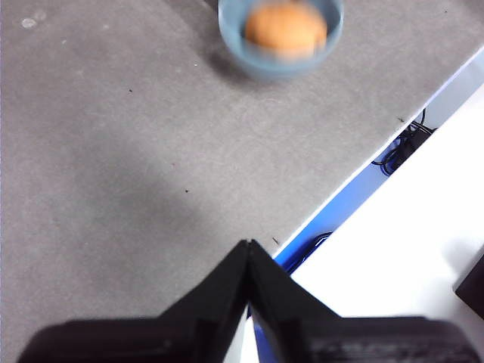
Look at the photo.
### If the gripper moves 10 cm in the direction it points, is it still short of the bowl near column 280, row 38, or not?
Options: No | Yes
Yes

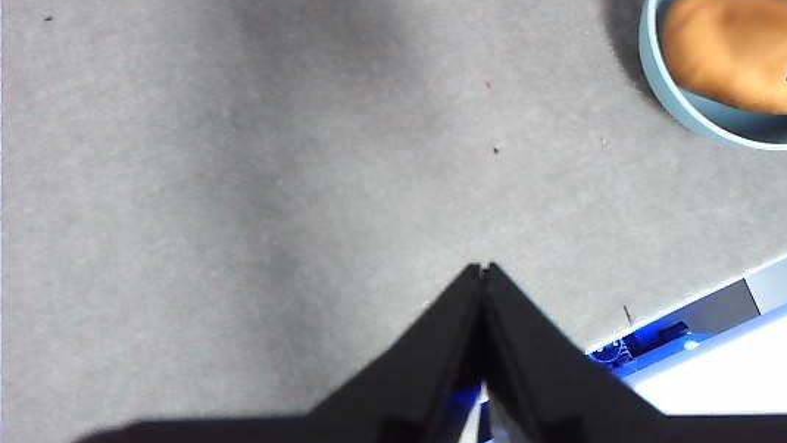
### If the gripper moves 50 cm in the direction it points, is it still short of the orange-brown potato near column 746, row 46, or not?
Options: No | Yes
No

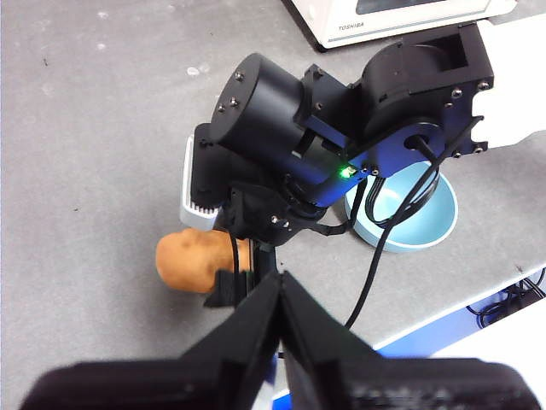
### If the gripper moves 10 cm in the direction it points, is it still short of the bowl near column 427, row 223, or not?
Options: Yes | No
Yes

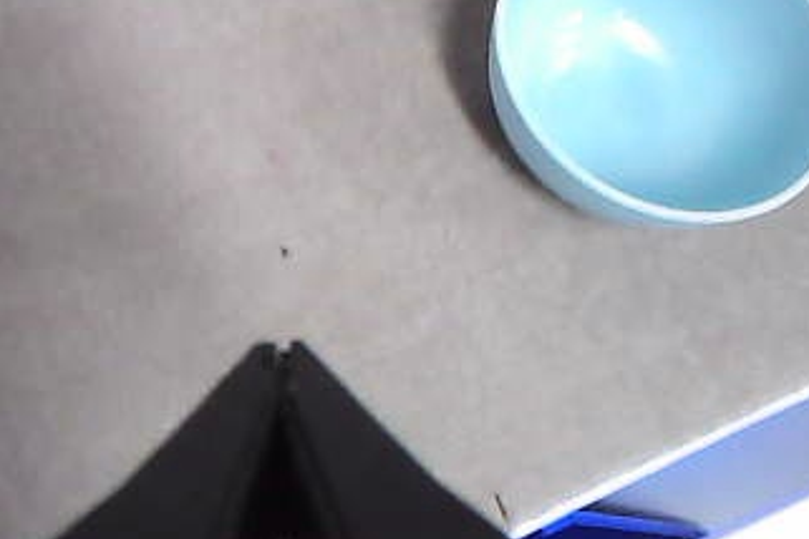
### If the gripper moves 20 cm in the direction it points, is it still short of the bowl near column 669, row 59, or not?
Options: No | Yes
Yes

